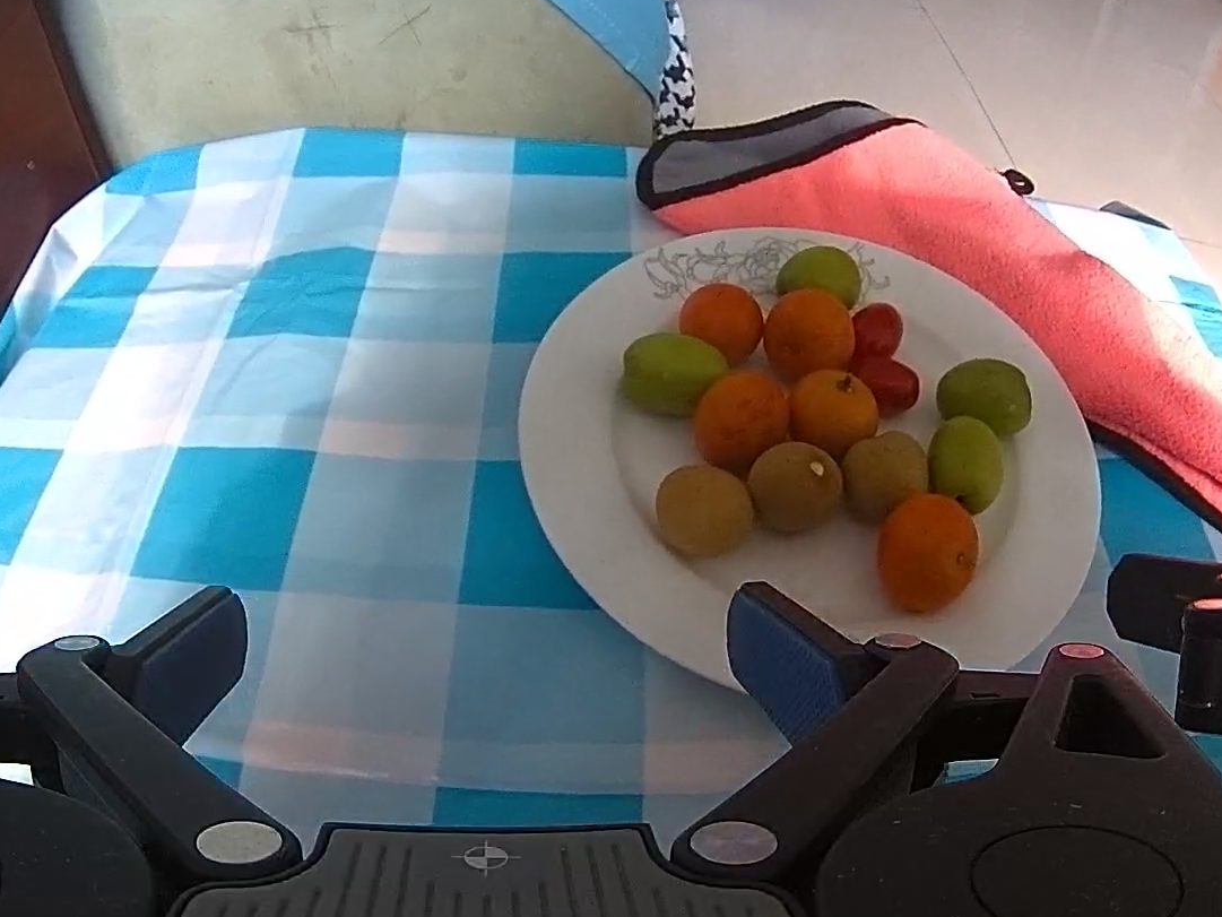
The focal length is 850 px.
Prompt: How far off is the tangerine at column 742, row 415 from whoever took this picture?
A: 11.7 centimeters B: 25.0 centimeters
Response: B

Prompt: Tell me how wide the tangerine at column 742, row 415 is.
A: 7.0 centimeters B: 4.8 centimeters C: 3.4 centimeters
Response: C

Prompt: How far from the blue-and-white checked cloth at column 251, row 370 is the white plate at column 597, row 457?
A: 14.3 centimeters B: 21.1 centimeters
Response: A

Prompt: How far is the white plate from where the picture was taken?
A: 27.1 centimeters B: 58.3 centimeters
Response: A

